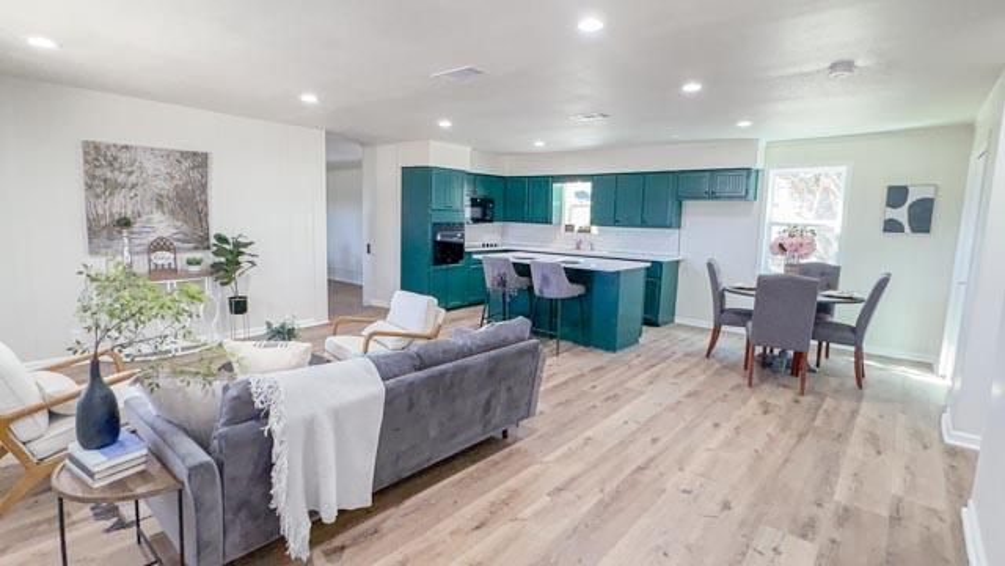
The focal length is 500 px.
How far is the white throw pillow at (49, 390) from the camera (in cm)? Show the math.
Opposite edges: (30, 372), (73, 414)
True size ≈ 32.6 cm
Size in the image = √((73 - 30)² + (414 - 372)²) = 60 px
Distance = focal length × true size / size in the image = 500 × 32.6 / 60 = 271.7 cm
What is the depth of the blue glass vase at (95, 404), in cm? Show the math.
Opposite edges: (96, 357), (99, 449)
True size ≈ 33.7 cm
Size in the image = √((99 - 96)² + (449 - 357)²) = 92 px
Distance = focal length × true size / size in the image = 500 × 33.7 / 92 = 183.2 cm
